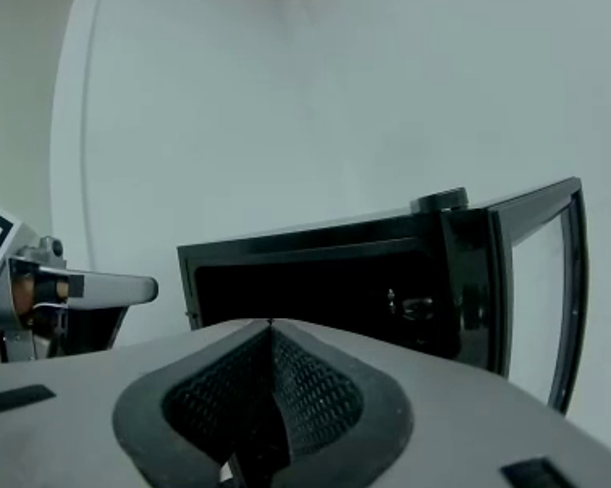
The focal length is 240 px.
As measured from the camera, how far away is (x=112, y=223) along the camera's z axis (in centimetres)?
57.3

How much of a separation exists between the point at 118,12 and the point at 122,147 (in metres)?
0.582

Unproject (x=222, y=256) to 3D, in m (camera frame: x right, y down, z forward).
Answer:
(-0.117, 0.019, 0.334)

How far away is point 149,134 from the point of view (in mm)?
625

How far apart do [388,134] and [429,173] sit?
0.198 metres

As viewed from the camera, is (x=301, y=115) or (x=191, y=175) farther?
(x=301, y=115)

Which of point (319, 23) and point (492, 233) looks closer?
point (492, 233)

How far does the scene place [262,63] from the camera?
878 millimetres

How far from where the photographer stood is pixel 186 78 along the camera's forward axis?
685 millimetres

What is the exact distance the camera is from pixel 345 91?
0.861 m

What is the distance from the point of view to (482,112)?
0.570m

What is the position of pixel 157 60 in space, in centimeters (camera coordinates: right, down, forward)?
(-51.3, -64.1, 61.3)

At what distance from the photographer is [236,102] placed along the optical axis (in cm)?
81.1

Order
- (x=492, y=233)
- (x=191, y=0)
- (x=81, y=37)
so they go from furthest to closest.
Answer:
(x=191, y=0) > (x=81, y=37) > (x=492, y=233)

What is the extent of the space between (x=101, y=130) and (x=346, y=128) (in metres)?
0.878

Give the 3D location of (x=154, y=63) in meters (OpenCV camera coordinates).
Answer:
(-0.520, -0.623, 0.608)

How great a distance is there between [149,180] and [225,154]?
0.917 feet

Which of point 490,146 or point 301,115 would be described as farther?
point 301,115

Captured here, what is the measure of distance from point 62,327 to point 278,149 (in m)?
0.902

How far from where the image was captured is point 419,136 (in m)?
0.729

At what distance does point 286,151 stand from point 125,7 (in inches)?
35.24

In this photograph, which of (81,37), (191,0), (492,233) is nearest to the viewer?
(492,233)

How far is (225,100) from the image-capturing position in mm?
781
